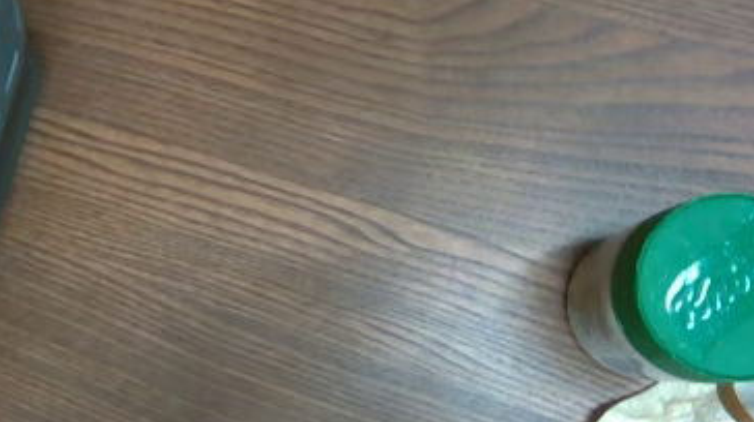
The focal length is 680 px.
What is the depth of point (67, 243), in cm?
34.3
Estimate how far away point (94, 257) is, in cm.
34.1
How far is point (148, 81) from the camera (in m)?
0.349
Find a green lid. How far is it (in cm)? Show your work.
Position in the image: (723, 280)
Edges: (723, 195), (723, 379)
Apparent size = 379 − 195 = 184 px
Real size ≈ 6.3 cm
Distance = focal length × real size / apparent size = 680 × 6.3 / 184 = 23.3 cm
